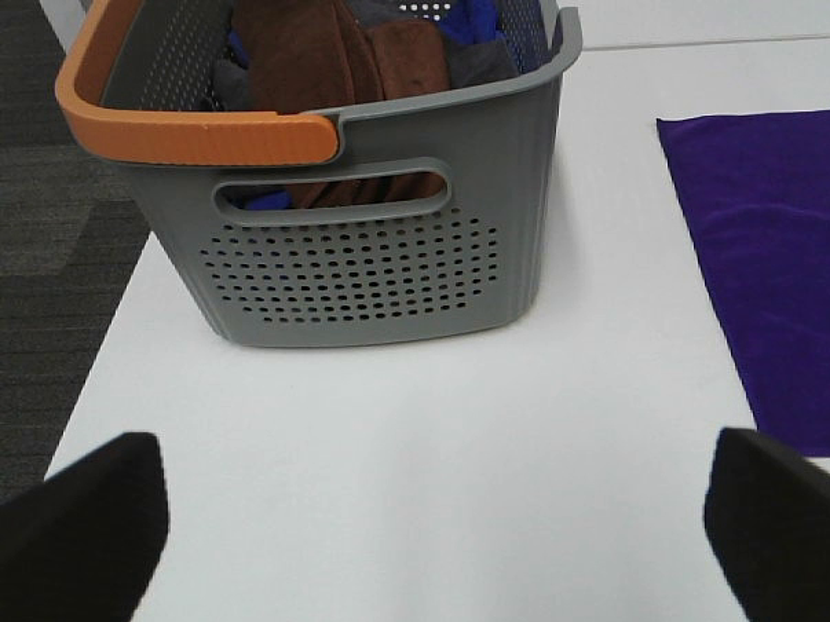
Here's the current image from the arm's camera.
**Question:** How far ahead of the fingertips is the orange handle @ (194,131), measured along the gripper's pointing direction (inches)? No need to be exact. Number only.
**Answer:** 9

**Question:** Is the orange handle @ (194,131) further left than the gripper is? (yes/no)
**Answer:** yes

